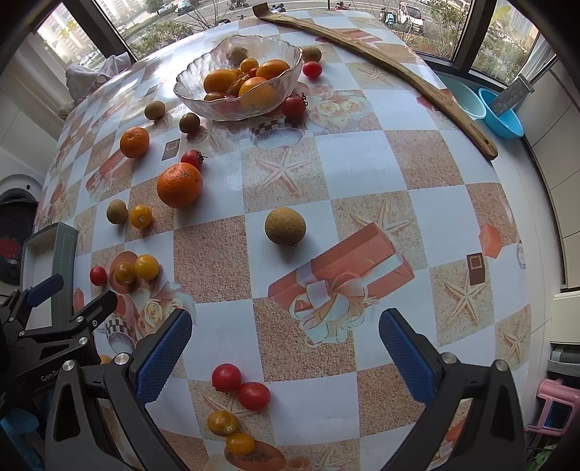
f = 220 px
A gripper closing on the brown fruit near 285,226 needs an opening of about 0.027 m.
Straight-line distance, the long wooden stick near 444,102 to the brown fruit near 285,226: 0.226 m.
